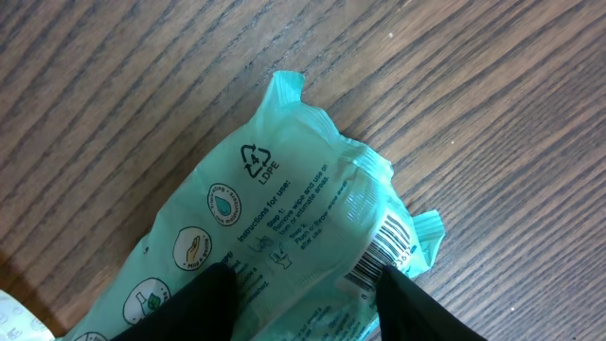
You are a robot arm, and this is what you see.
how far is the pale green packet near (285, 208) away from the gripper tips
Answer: 2.6 centimeters.
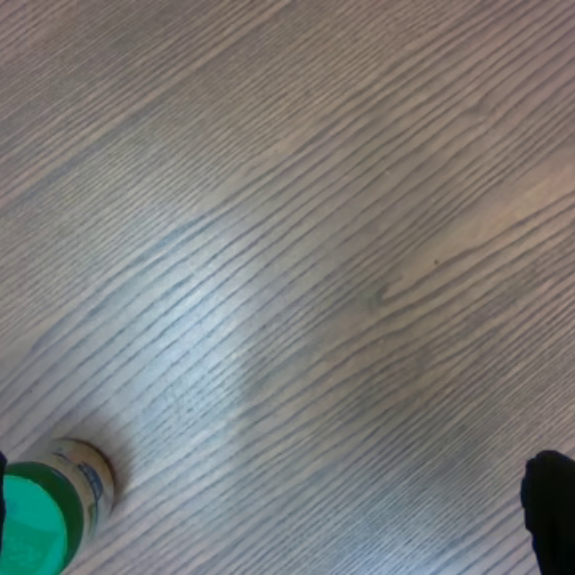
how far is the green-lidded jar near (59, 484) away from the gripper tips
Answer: 22.5 centimeters.
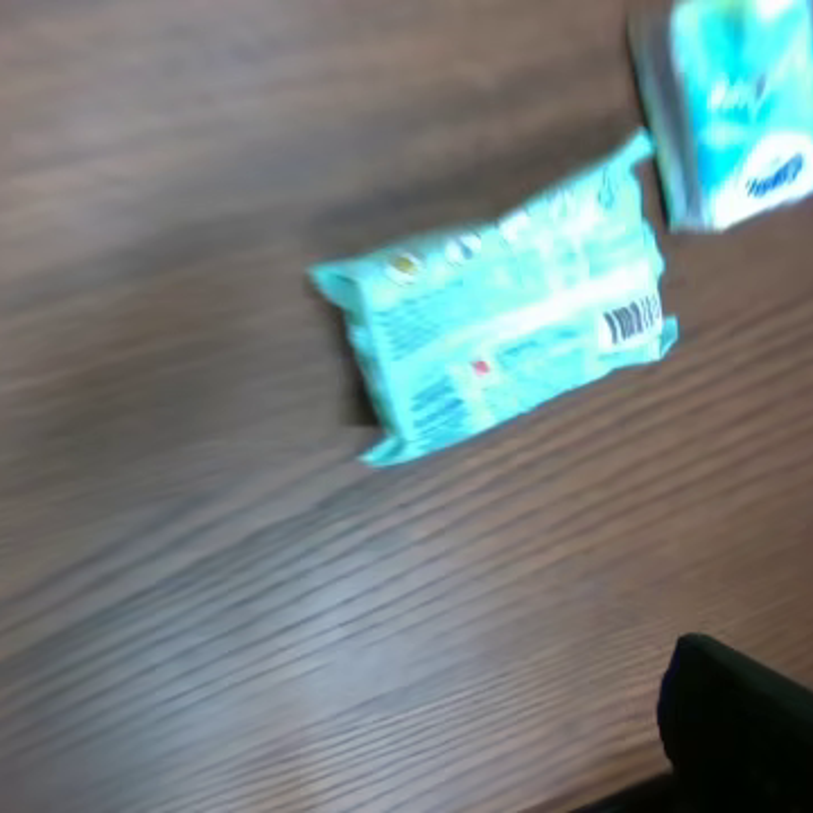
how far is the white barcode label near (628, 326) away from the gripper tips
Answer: 20.5 centimeters.
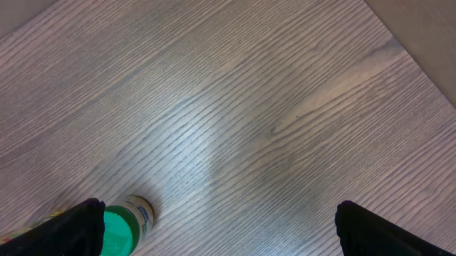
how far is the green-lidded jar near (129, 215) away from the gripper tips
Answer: 22.4 centimeters.
